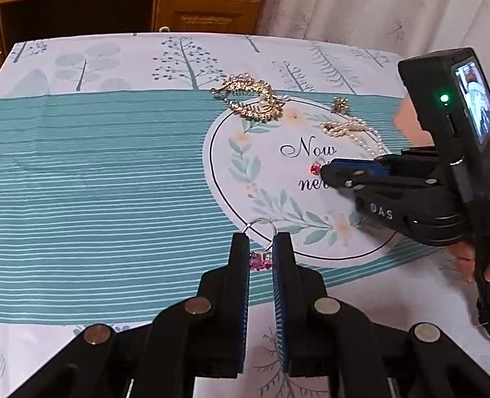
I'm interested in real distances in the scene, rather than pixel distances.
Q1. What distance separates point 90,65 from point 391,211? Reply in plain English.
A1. I get 13.6 inches.

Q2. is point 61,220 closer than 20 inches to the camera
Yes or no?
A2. yes

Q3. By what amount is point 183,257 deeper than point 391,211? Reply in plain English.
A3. Around 1.4 inches deeper.

